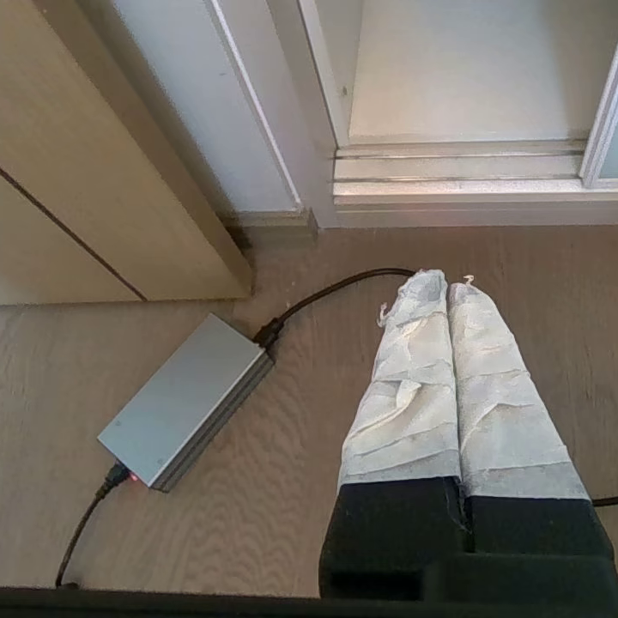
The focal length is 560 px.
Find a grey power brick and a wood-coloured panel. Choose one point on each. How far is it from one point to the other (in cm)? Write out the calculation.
Grey power brick: pixel (187, 400), depth ≈ 69.0 cm
Wood-coloured panel: pixel (10, 171), depth ≈ 52.9 cm
Gap across the image ≈ 26.6 cm
Depth gap = 69.0 - 52.9 = 16.1 cm
Total distance = sqrt(gap across the image^2 + depth gap^2) = sqrt(26.6^2 + 16.1^2) = 31.1 cm
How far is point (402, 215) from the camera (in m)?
0.827
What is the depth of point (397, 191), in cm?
79.4
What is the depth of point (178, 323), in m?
0.806
